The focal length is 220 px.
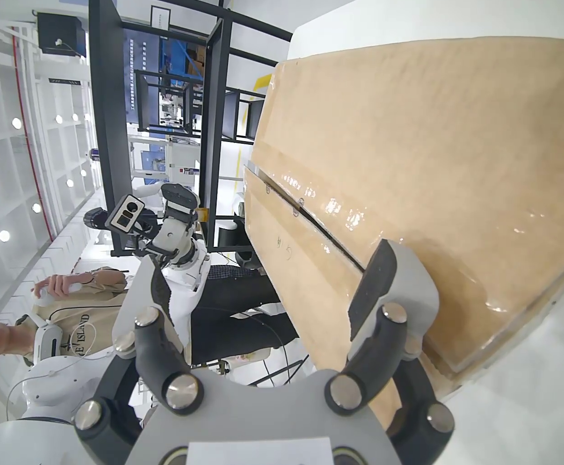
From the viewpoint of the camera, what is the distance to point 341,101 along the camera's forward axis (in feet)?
0.482

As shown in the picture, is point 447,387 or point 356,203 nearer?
point 447,387

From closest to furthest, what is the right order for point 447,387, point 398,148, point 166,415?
point 166,415 < point 447,387 < point 398,148

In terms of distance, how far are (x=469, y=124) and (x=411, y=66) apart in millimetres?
49

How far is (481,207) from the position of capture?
0.085 m

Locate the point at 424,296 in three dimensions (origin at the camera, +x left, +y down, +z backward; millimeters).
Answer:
(-49, 22, -75)

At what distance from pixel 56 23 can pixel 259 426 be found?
4.853 m

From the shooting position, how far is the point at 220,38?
0.636m

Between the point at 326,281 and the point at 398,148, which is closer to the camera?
the point at 398,148

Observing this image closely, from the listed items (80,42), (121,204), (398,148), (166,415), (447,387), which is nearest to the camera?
(166,415)

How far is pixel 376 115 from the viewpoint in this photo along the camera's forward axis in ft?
0.404

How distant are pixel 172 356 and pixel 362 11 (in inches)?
20.44

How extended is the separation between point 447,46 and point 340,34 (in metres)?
0.405

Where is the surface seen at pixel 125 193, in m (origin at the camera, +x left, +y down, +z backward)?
(0.605, -0.143, -0.819)

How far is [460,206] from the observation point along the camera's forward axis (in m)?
0.088

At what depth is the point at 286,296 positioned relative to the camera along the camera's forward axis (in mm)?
237

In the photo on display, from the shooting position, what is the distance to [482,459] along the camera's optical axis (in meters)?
0.207

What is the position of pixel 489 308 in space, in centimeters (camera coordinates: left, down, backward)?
(-7.7, 2.9, -7.9)

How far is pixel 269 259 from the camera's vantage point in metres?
0.273

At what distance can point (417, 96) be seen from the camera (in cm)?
11.4

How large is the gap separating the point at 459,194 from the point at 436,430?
8.3 cm

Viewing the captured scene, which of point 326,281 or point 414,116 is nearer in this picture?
point 414,116

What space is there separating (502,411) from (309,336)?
21.5 cm
